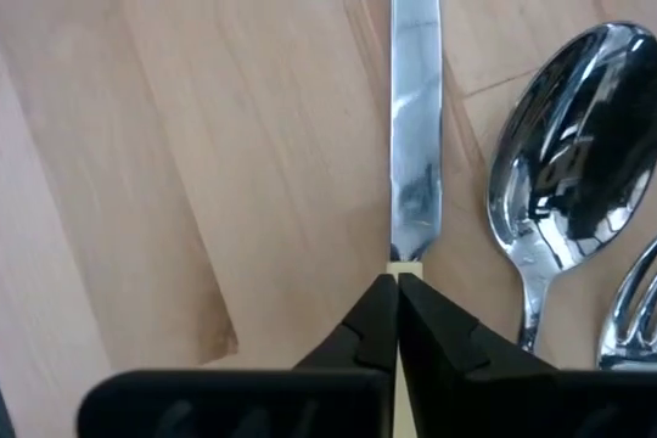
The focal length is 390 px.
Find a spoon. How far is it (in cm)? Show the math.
Location: (578, 158)
Edge pixels: (502, 133), (630, 216)
Span in pixels = sqrt((630 - 502)^2 + (216 - 133)^2) = 153 px
True span: about 4.3 cm
Depth = focal length * true span / span in pixels = 390 * 4.3 / 153 = 11.0 cm
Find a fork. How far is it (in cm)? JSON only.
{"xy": [646, 347], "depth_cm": 11.2}
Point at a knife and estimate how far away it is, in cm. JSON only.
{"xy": [414, 145], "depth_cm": 11.7}
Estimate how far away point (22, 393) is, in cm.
13.2
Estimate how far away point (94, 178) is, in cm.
12.9
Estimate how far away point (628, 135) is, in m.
0.10
